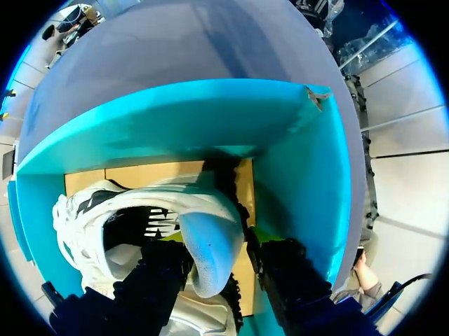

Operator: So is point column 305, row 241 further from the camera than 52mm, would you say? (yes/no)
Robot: yes
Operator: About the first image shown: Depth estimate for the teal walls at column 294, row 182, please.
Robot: 77mm
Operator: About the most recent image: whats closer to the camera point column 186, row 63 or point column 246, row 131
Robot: point column 246, row 131
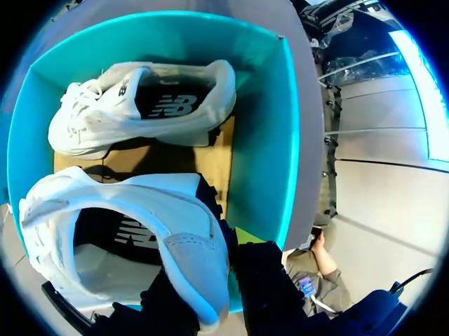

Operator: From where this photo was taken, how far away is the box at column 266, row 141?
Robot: 137mm
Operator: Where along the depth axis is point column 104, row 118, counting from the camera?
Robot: 93mm
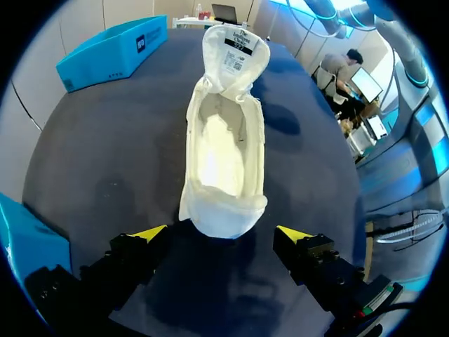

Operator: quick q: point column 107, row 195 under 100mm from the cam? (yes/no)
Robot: no
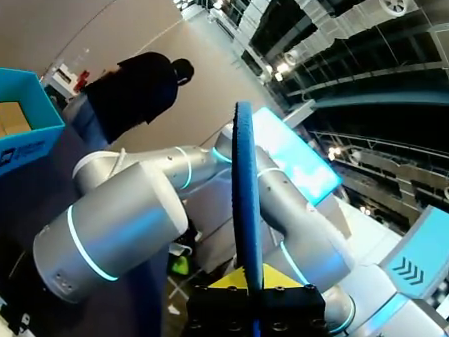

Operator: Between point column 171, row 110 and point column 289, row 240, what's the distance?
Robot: 2222mm
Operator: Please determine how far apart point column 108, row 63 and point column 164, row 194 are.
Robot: 2725mm
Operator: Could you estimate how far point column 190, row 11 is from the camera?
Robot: 6102mm
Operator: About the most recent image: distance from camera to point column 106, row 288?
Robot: 456mm
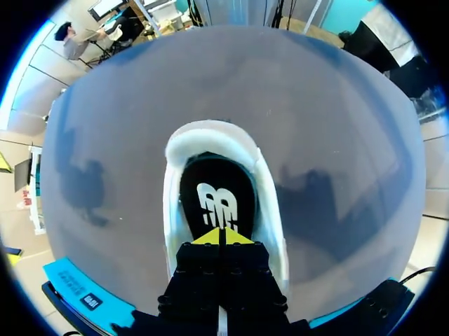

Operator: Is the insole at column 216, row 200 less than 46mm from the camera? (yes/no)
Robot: no
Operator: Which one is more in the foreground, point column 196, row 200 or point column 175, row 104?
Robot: point column 196, row 200
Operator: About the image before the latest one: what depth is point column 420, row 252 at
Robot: 1192mm
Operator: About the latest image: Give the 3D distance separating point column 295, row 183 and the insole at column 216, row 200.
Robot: 119mm
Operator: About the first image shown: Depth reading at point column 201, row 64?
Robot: 183mm
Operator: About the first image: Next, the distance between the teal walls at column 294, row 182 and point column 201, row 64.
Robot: 214mm
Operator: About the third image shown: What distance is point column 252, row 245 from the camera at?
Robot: 186mm
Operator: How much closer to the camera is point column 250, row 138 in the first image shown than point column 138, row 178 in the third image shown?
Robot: 106mm
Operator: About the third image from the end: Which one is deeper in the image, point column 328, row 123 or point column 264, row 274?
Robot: point column 328, row 123
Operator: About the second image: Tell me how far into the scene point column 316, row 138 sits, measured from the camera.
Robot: 293mm
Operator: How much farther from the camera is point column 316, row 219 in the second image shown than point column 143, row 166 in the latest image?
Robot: 595mm
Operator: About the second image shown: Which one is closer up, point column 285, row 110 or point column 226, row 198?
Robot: point column 285, row 110
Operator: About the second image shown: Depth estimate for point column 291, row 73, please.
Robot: 99mm
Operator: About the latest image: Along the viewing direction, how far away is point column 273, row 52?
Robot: 188mm
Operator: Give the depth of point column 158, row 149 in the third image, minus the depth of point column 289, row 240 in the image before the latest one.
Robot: -93mm
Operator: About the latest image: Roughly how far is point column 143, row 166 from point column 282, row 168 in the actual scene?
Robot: 195mm
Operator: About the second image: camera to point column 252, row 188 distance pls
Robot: 162mm
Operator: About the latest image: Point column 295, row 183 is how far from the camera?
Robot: 177mm
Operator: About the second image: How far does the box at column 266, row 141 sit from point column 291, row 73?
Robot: 70mm
